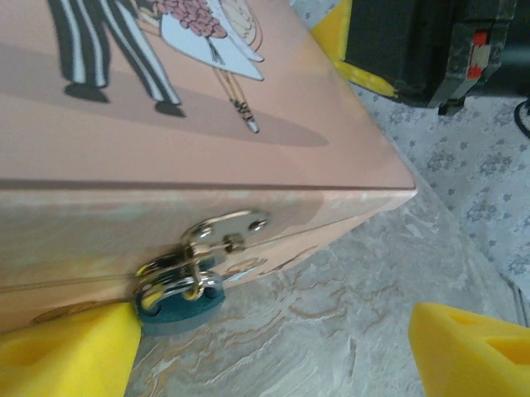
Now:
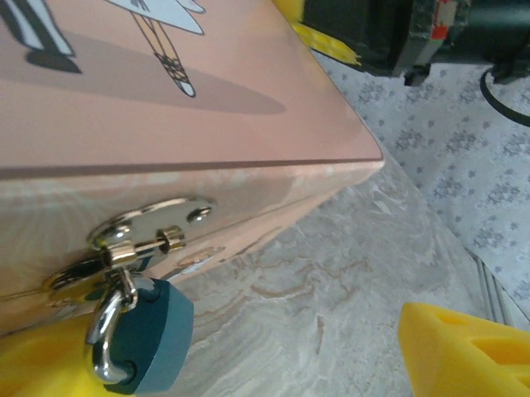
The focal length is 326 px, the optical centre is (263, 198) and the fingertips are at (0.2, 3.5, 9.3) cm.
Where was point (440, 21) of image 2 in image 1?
[474, 63]
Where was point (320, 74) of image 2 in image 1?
[357, 107]
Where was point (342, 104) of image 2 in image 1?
[377, 136]
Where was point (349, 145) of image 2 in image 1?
[383, 175]
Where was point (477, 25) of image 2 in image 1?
[510, 65]
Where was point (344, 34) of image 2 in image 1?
[383, 71]
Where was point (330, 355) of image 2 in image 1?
[362, 377]
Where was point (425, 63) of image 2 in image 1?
[459, 97]
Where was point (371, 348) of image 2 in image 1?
[402, 373]
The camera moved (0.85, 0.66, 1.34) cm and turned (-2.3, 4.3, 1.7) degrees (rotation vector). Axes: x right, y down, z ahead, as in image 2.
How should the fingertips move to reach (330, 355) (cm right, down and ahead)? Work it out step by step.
Match in image 1: (362, 377)
Lens distortion: small
Without the rotation = (362, 377) rotated by (2.3, -4.3, -1.7) degrees = (339, 354)
Shift in x = 339 - 330 = 9 px, too small to triangulate
Depth: about 17.4 cm
Right of the camera = (x - centre x) * depth / focal length = (330 - 263) * 17.4 / 326 = 3.6 cm
Down from the camera = (y - centre y) * depth / focal length = (355 - 198) * 17.4 / 326 = 8.4 cm
From the fingertips = (right, down, depth) - fingertips = (3.6, 8.4, 17.4) - (0.2, 3.5, 9.3) = (3.4, 4.9, 8.1) cm
If I closed now, would that point be between the fingertips? no
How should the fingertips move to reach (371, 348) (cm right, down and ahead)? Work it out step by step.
Match in image 1: (402, 373)
Lens distortion: small
Without the rotation = (402, 373) rotated by (2.3, -4.3, -1.7) degrees = (376, 348)
Shift in x = 376 - 371 = 5 px, too small to triangulate
Depth: about 20.4 cm
Right of the camera = (x - centre x) * depth / focal length = (371 - 263) * 20.4 / 326 = 6.8 cm
Down from the camera = (y - centre y) * depth / focal length = (348 - 198) * 20.4 / 326 = 9.4 cm
From the fingertips = (right, down, depth) - fingertips = (6.8, 9.4, 20.4) - (0.2, 3.5, 9.3) = (6.6, 5.9, 11.1) cm
If I closed now, would that point be between the fingertips? no
